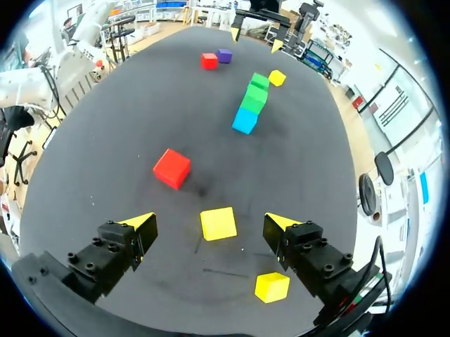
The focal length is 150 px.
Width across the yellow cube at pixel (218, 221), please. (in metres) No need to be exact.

0.03 metres

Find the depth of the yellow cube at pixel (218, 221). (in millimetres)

137 millimetres

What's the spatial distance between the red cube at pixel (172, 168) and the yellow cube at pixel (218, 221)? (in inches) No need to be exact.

3 inches

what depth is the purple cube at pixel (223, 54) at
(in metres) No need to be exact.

0.29 metres

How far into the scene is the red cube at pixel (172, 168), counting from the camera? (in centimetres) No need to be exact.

15 centimetres

